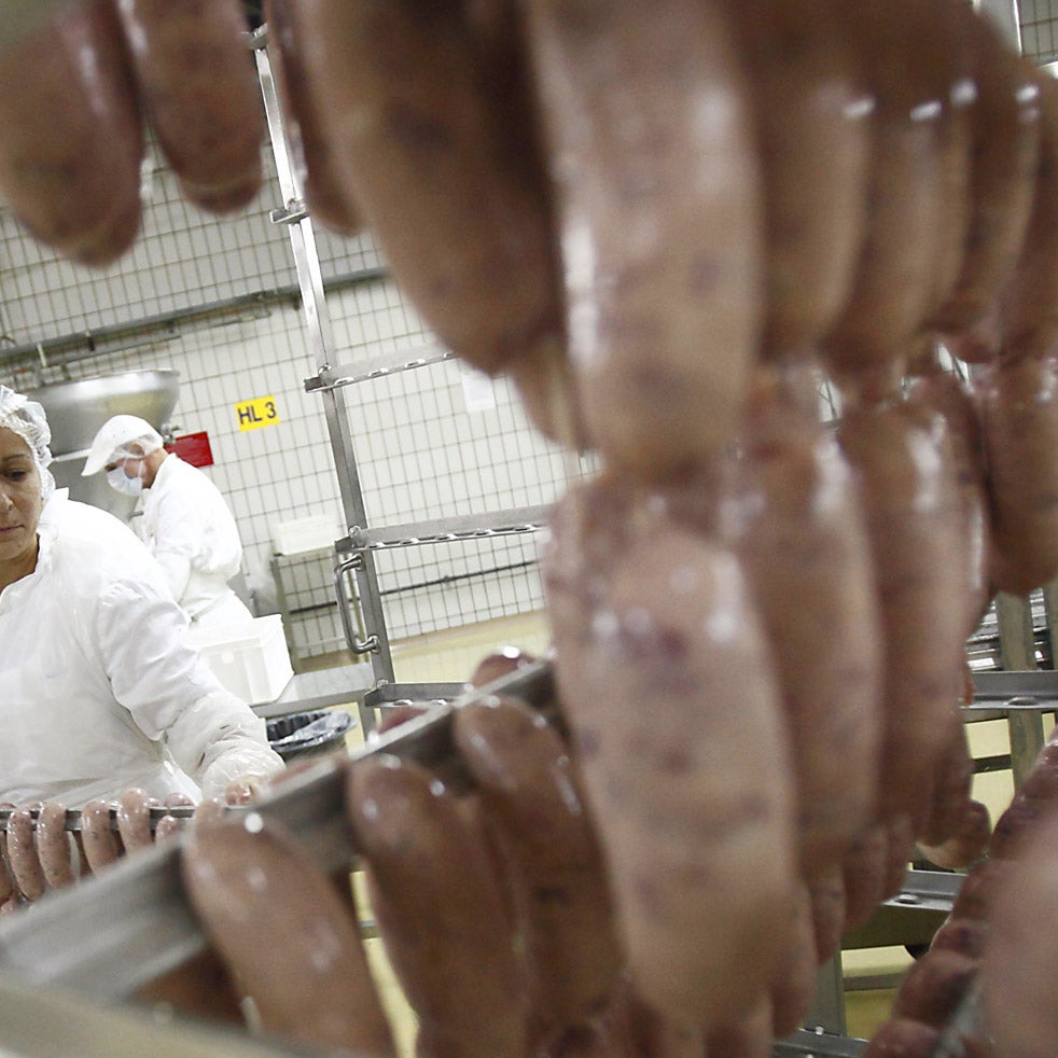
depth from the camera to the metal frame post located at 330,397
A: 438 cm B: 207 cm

B

